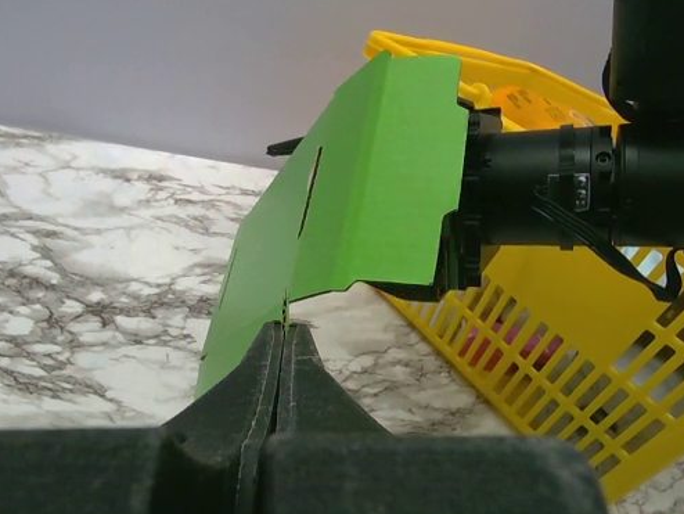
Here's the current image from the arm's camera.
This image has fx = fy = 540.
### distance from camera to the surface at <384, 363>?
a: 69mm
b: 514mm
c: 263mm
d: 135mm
b

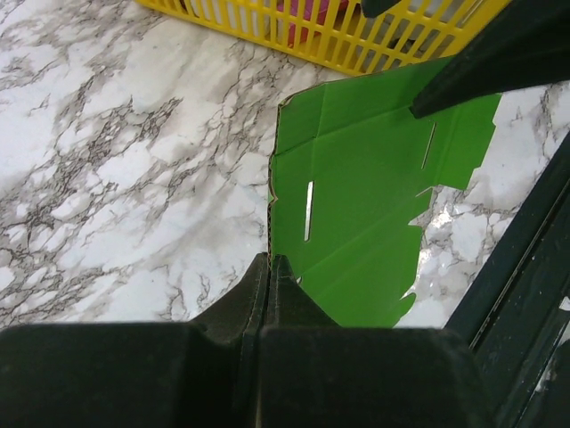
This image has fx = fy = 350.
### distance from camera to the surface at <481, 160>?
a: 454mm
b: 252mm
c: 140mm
b

